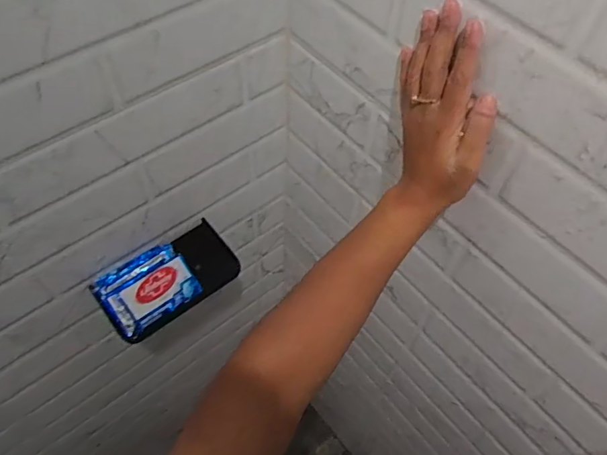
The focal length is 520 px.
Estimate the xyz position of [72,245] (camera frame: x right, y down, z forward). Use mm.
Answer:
(-256, 21, 574)

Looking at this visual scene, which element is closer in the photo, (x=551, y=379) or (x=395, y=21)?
(x=395, y=21)

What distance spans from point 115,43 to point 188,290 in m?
0.318

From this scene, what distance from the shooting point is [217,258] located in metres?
0.698

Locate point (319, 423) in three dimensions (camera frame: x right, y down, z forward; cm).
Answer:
(4.3, 53.9, 141.9)

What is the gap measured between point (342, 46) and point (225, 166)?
22.9 centimetres

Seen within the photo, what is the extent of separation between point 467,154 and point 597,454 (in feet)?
1.215

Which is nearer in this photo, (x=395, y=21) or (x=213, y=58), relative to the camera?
(x=395, y=21)

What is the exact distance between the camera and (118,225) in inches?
23.78

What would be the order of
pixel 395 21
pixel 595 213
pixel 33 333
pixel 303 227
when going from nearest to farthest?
pixel 595 213 < pixel 395 21 < pixel 33 333 < pixel 303 227

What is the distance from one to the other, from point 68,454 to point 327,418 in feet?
2.153

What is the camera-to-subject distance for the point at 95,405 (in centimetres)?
86.1

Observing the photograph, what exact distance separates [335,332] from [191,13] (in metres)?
0.324

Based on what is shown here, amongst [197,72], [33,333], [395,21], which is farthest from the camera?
[33,333]

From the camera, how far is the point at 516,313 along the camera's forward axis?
52.9 centimetres

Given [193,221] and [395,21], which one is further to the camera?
[193,221]

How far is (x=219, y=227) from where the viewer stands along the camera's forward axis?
76.4 centimetres

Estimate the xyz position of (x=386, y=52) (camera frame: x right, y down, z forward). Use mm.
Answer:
(77, -163, 479)

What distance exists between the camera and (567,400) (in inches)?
21.31

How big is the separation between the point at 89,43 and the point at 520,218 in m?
0.401

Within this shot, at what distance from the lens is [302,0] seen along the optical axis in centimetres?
54.3

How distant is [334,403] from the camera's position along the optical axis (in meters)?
1.309

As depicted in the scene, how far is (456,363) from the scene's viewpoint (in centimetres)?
69.3
